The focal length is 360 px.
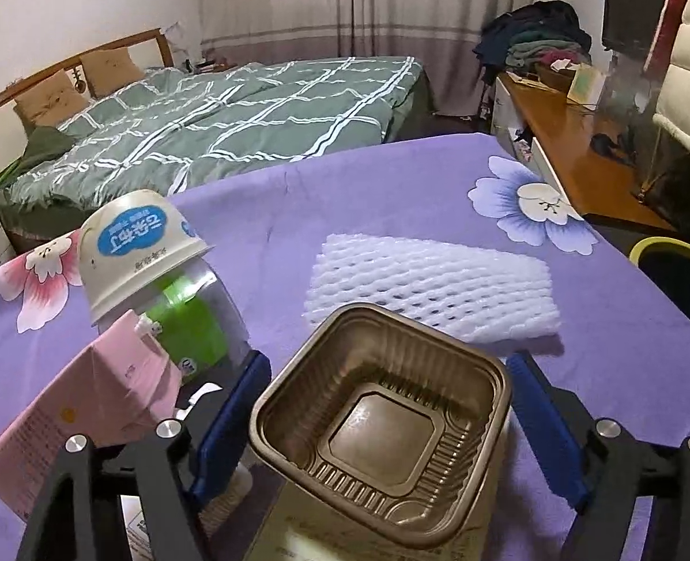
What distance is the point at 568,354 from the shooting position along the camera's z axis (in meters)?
0.171

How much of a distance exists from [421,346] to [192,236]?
0.147m

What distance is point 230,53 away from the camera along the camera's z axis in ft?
8.749

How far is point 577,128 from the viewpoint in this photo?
96.6cm

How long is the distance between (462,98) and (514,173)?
8.860 feet

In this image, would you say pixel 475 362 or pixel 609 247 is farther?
pixel 609 247

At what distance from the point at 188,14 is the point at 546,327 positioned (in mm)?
3572

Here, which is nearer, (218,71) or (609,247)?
(609,247)

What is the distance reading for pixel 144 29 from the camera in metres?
1.944

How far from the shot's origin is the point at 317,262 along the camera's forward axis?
22.8cm

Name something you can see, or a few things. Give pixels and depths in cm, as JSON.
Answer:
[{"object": "table", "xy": [645, 375], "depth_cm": 14.9}, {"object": "brown plastic tray", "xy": [380, 425], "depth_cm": 10.7}, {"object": "green-labelled bottle", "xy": [190, 323], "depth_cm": 15.8}]

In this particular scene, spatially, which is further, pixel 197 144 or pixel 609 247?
pixel 197 144

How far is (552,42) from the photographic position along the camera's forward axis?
1506 millimetres

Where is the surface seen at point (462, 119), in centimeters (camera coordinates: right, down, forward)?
(93.5, -131.7, 257.4)

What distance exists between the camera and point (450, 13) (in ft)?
6.821

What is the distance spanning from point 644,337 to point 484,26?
2887mm

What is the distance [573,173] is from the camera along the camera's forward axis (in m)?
0.709

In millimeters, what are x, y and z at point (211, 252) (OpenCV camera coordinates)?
(-101, -20, 254)
